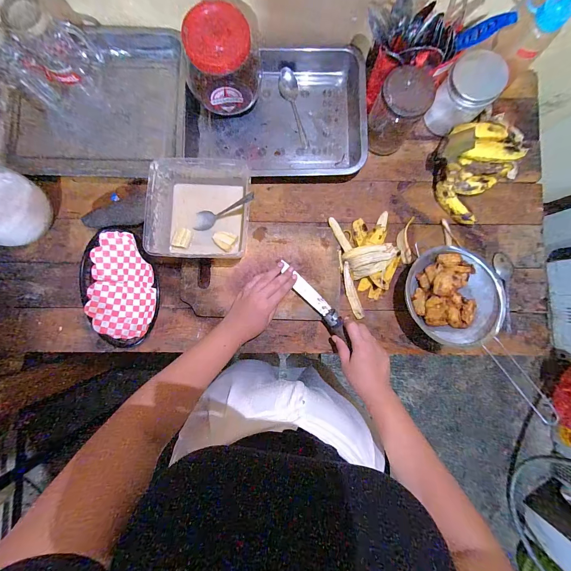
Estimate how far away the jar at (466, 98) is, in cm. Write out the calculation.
Edge pixels: (500, 55), (427, 129)
Actual size ≈ 18.6 cm
Apparent size = √((500 − 427)² + (129 − 55)²) = 104 px
Focal length ≈ 280 px
Distance from the camera = focal length × actual size ÷ apparent size = 280 × 18.6 ÷ 104 = 50.1 cm
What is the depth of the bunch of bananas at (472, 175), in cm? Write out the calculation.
Edge pixels: (515, 127), (444, 211)
Actual size ≈ 20.3 cm
Apparent size = √((515 − 444)² + (211 − 127)²) = 110 px
Distance from the camera = focal length × actual size ÷ apparent size = 280 × 20.3 ÷ 110 = 51.7 cm
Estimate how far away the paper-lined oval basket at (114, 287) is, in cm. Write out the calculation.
Edge pixels: (108, 227), (129, 348)
Actual size ≈ 22.7 cm
Apparent size = √((129 − 108)² + (348 − 227)²) = 123 px
Distance from the camera = focal length × actual size ÷ apparent size = 280 × 22.7 ÷ 123 = 51.7 cm
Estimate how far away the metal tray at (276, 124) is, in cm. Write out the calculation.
Edge pixels: (184, 112), (366, 112)
Actual size ≈ 34.7 cm
Apparent size = 366 − 184 = 182 px
Distance from the camera = focal length × actual size ÷ apparent size = 280 × 34.7 ÷ 182 = 53.4 cm
